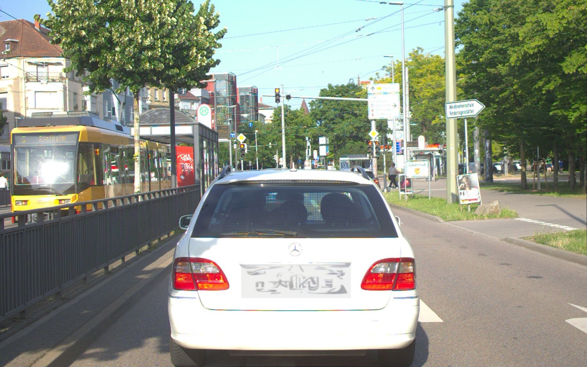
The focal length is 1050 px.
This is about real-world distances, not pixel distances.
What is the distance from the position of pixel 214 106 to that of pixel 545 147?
74.8ft

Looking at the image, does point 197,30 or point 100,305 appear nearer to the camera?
point 100,305

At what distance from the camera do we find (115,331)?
964 cm

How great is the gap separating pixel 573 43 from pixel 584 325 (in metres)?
30.3

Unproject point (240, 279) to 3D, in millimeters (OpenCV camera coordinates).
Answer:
(-320, 625, 6583)

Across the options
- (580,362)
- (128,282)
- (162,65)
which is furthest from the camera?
(162,65)

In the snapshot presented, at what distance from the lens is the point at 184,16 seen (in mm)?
20232

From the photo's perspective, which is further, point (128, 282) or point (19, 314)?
point (128, 282)

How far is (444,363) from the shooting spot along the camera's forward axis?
8.24 metres

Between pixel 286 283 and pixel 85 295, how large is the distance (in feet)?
17.6

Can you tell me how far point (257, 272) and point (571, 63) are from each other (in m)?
31.6

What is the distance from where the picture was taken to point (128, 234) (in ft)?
48.0

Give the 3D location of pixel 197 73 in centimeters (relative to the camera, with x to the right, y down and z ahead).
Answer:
(-178, -199, 1980)

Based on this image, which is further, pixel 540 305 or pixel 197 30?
pixel 197 30

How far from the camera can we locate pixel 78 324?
940 cm

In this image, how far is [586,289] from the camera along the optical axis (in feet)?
42.2

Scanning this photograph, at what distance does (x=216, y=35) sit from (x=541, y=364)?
12943 mm

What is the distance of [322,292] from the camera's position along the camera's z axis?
674 cm

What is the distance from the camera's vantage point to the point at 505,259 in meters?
16.9

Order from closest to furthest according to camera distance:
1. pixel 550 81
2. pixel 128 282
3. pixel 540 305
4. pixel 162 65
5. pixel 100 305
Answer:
pixel 100 305, pixel 540 305, pixel 128 282, pixel 162 65, pixel 550 81

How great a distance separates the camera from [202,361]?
260 inches

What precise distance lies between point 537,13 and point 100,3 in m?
23.6

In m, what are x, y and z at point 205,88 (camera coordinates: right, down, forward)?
(-1.69, -1.77, 20.57)
